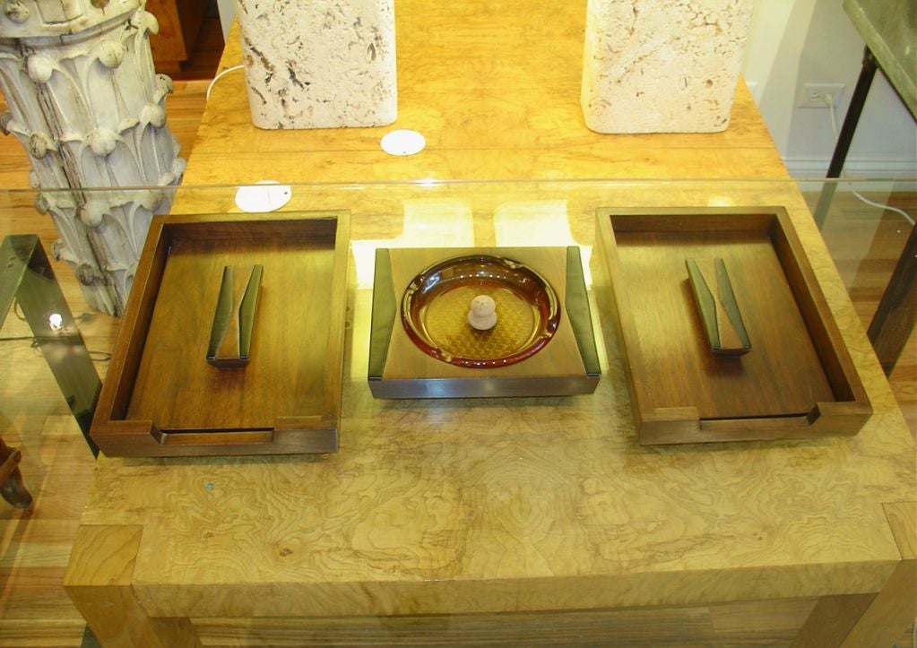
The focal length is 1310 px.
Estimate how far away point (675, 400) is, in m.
1.352
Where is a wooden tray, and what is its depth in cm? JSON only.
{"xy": [679, 341], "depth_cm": 140.1}
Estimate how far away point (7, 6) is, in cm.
167.6
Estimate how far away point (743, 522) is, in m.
1.304
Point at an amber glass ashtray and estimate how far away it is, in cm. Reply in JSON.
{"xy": [454, 300], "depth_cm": 142.3}
